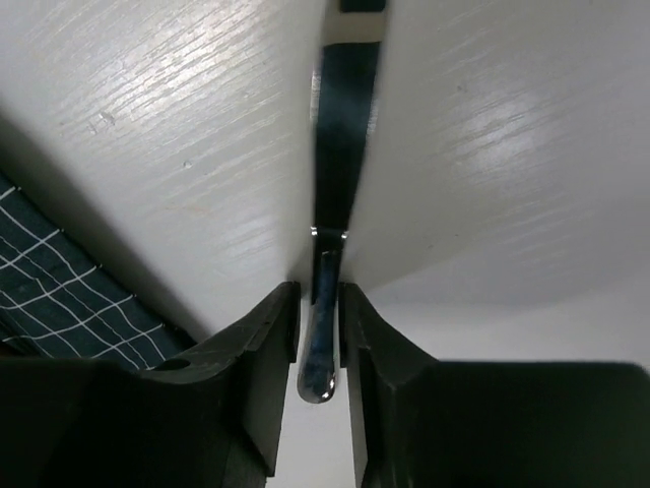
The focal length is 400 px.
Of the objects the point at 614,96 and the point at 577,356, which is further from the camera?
the point at 577,356

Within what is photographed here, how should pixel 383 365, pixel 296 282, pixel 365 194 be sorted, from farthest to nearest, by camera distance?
pixel 296 282 > pixel 365 194 > pixel 383 365

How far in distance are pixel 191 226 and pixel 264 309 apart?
4.2 centimetres

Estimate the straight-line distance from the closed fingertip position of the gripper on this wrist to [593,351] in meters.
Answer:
0.114

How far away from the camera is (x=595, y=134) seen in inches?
4.29

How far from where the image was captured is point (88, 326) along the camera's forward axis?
151 millimetres

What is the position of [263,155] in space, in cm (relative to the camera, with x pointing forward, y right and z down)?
(11.8, -2.1, -2.5)

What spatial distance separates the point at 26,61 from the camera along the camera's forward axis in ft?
0.347

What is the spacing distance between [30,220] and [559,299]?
7.08 inches

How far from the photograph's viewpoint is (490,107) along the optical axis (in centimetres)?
10.7

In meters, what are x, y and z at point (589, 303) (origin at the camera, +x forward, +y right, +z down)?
(0.145, 0.094, 0.023)

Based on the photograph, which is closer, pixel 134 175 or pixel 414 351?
pixel 414 351

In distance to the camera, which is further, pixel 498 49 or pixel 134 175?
pixel 134 175

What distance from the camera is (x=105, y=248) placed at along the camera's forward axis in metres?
0.142

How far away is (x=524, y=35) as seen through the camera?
9.6 centimetres

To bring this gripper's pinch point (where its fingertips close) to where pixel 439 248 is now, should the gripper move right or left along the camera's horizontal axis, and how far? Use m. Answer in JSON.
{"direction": "right", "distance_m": 0.041}

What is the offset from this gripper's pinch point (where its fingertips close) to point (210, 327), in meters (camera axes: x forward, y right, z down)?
(0.015, -0.045, 0.017)

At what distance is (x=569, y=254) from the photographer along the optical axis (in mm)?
133

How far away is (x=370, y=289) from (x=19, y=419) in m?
0.122

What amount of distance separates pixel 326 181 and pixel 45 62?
0.270ft

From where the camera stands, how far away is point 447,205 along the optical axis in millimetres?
125

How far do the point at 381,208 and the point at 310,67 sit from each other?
0.047 metres

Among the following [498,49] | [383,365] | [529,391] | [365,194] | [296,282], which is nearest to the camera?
[529,391]

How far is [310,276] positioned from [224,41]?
0.259 ft

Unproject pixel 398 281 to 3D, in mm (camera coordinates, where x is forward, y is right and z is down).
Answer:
(144, 23, 14)

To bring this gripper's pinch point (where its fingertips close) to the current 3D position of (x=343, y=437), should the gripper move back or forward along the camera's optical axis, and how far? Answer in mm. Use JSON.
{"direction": "forward", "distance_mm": 59}

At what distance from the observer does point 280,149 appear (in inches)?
4.60
